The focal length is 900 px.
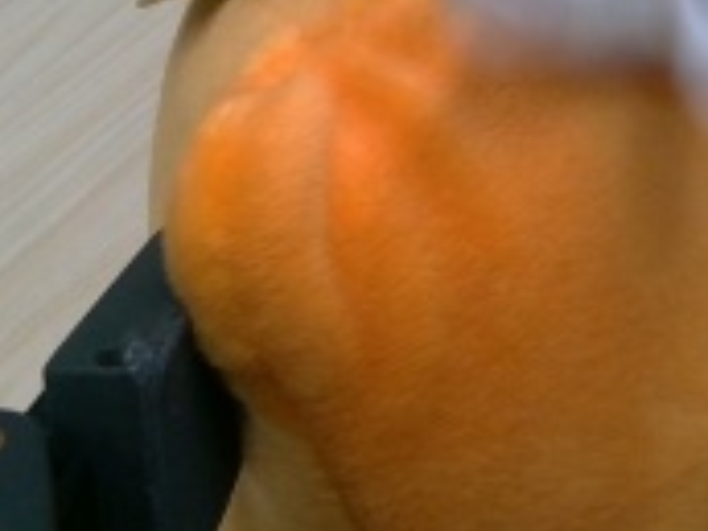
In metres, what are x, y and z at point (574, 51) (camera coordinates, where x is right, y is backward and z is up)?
(0.019, -0.074, 0.018)

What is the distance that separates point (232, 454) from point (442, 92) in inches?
1.54

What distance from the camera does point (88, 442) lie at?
0.071 m

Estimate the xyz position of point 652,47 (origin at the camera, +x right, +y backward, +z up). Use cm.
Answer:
(2.4, -6.9, 1.8)

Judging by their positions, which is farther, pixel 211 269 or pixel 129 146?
pixel 129 146

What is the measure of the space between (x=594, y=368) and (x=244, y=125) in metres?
0.034

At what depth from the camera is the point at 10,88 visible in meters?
0.309

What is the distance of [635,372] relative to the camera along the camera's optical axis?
73 millimetres

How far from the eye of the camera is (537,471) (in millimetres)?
73

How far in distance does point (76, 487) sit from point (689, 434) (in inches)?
1.93

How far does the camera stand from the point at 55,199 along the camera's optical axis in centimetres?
26.7

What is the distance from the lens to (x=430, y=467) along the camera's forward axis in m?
0.074

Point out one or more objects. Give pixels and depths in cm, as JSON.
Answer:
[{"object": "plush toy", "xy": [500, 393], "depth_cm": 7.2}]

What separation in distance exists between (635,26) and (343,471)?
0.046 meters

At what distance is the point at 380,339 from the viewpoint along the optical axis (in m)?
0.071

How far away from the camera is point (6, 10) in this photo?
346mm
